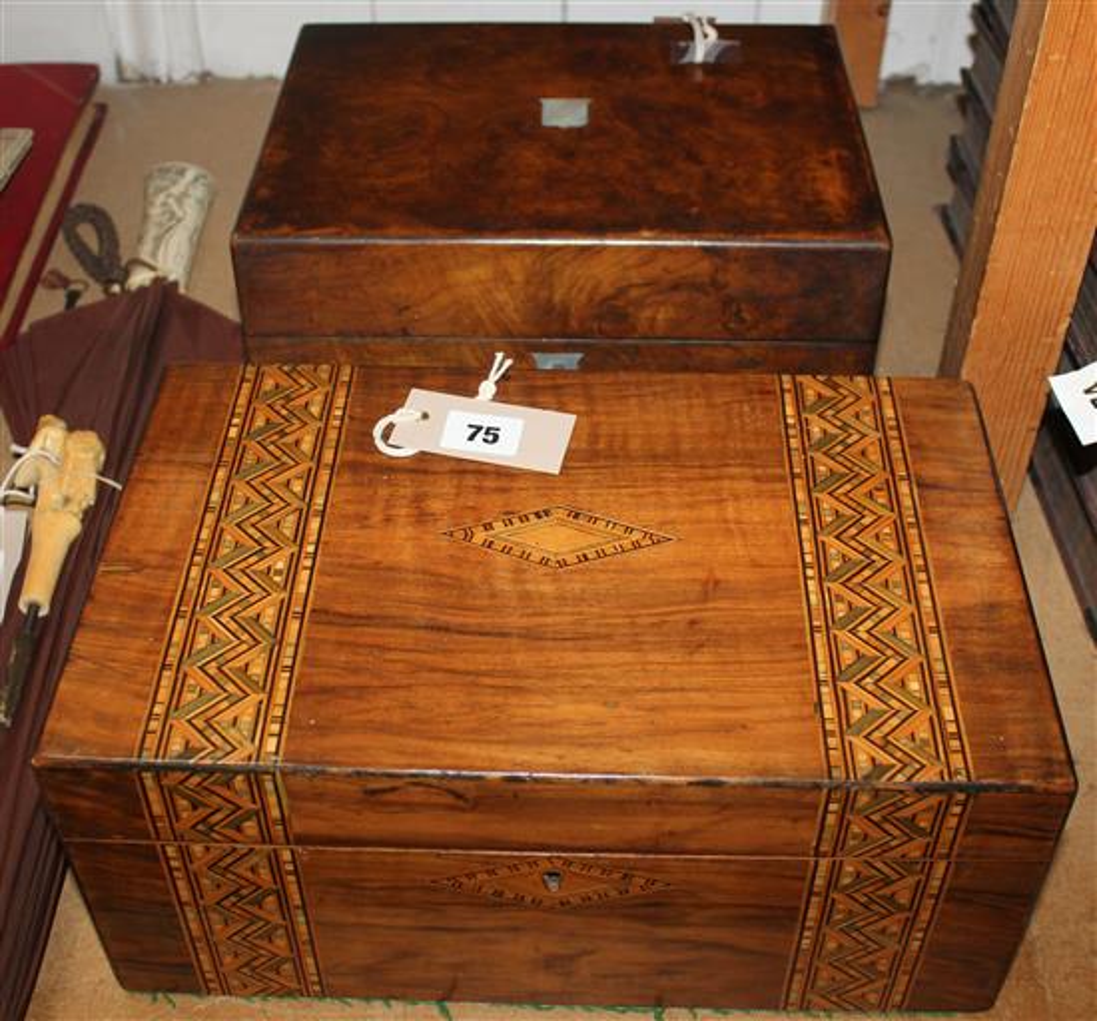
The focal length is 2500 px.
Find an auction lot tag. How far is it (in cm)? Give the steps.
Location: (485, 431)
Edge pixels: (397, 421), (569, 441)
Span in pixels = sqrt((569 - 397)**2 + (441 - 421)**2) = 173 px
Real span ~ 6.9 cm
Distance from the camera = focal length * real span / span in pixels = 2500 * 6.9 / 173 = 99.7 cm
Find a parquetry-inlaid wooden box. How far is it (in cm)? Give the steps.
Location: (563, 700)
Edge pixels: (60, 692), (1050, 708)
Span in pixels = sqrt((1050 - 60)**2 + (708 - 692)**2) = 990 px
Real span ~ 36.5 cm
Distance from the camera = focal length * real span / span in pixels = 2500 * 36.5 / 990 = 92.2 cm
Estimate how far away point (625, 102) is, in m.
1.157
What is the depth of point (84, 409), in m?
1.202
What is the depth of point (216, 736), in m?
0.883
